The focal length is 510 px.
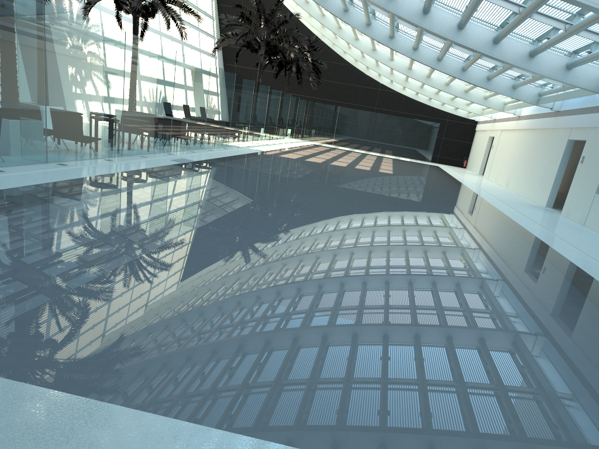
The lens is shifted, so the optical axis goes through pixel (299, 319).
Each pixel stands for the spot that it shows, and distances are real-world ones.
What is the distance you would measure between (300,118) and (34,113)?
90.6 ft

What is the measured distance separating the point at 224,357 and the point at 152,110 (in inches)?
459

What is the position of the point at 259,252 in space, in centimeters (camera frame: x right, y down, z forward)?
(-48, -80, 615)

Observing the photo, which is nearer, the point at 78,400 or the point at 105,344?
the point at 78,400

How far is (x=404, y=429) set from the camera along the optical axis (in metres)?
2.98

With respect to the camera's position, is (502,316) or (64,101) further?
(64,101)

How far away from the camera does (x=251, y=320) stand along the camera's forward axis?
4145 millimetres

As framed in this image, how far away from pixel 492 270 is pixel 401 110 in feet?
107

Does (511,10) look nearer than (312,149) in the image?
Yes

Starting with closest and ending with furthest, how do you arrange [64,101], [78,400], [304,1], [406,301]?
[78,400] → [406,301] → [64,101] → [304,1]

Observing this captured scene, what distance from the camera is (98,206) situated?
23.2 feet

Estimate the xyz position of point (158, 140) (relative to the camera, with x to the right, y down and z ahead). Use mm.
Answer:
(-3831, -4850, 13830)

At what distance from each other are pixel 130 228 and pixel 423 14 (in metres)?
10.7

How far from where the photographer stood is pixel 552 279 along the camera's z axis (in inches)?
291

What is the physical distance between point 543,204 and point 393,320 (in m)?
15.9

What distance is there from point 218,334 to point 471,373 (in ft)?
6.33

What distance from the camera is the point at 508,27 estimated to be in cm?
1119

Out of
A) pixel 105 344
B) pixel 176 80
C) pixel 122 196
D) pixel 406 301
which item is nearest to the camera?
pixel 105 344

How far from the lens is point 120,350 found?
3.32 m

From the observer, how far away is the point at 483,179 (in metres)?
27.8

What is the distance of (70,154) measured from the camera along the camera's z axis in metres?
10.1

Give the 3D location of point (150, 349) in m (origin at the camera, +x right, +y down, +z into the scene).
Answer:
(-1.00, 0.20, 3.40)

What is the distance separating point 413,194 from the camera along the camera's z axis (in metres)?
15.2
